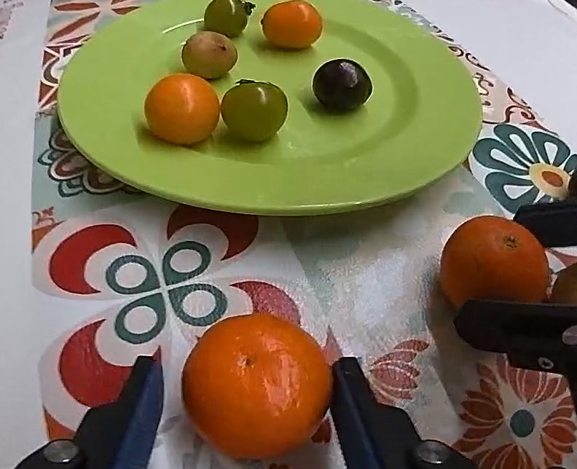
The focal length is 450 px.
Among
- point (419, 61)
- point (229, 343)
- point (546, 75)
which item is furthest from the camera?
point (546, 75)

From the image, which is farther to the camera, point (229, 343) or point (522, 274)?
point (522, 274)

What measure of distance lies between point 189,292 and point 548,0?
0.561m

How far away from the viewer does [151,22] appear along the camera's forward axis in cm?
24.9

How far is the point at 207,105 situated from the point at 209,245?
59mm

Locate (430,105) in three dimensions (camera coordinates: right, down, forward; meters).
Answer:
(0.073, -0.065, 0.213)

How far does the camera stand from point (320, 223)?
177 millimetres

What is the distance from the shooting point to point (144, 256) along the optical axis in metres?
0.161

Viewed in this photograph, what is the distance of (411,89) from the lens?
8.96 inches

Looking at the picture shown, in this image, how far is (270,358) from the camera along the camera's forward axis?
10.6 centimetres

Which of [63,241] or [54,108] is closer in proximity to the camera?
[63,241]

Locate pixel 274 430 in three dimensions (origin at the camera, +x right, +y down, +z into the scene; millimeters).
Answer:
(-3, 47, 100)

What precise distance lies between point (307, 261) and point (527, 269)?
0.079 m

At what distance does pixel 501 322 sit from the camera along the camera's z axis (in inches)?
4.85

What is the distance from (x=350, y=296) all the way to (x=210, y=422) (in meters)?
0.073

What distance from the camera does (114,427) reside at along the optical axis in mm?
85

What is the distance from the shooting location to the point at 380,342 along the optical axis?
146 millimetres

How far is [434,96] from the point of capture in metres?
0.217

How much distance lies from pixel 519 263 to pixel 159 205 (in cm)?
13.7

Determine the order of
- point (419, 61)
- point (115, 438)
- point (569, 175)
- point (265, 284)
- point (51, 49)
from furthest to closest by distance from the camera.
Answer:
point (51, 49)
point (419, 61)
point (569, 175)
point (265, 284)
point (115, 438)

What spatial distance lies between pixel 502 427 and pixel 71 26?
361mm

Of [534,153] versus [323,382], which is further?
[534,153]

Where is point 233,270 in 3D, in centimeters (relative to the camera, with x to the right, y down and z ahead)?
(-2.0, 1.3, 16.0)
